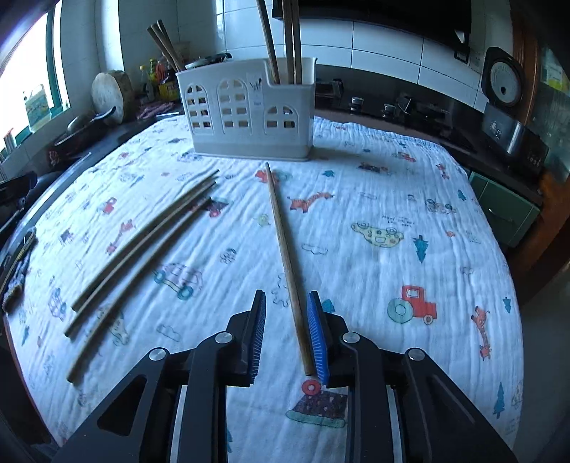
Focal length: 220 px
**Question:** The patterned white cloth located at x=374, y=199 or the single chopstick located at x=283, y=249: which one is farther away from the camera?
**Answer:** patterned white cloth

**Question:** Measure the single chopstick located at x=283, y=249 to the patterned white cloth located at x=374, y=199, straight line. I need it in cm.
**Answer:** 12.4

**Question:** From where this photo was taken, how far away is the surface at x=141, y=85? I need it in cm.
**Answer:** 65.0

